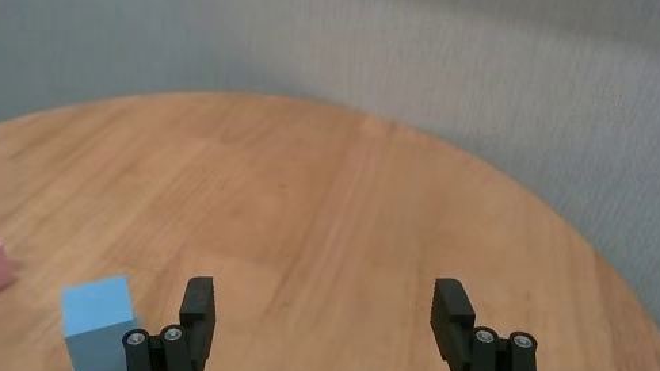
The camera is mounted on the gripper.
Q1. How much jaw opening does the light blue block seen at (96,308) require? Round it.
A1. 0.03 m

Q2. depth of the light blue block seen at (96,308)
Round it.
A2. 0.25 m

